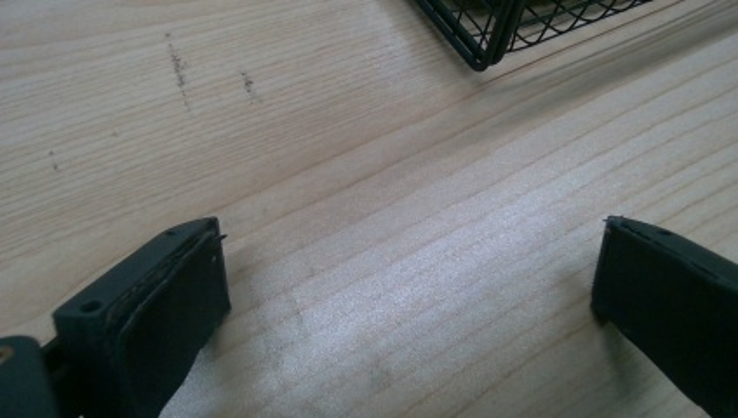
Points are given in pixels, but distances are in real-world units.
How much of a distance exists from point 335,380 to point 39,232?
94 millimetres

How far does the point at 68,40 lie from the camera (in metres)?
0.140

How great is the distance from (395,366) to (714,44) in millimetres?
163

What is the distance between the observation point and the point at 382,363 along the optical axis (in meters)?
0.091

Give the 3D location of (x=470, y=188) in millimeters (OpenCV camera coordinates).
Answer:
(30, -6, 113)

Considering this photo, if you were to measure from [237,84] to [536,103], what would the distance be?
103 millimetres

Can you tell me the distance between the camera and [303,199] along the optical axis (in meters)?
0.111

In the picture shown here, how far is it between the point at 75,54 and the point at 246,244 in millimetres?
104

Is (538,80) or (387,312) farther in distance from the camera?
(538,80)

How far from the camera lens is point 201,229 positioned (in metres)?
0.077

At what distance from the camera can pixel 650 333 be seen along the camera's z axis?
2.90 inches

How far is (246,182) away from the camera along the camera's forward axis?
114 millimetres

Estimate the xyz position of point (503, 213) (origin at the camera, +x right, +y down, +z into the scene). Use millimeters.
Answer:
(39, 1, 109)

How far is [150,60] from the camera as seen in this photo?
0.136 metres

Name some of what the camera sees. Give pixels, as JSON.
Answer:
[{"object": "basket", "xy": [488, 35]}]

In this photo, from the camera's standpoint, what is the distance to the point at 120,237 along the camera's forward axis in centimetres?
10.6

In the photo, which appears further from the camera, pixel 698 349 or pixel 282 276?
pixel 282 276
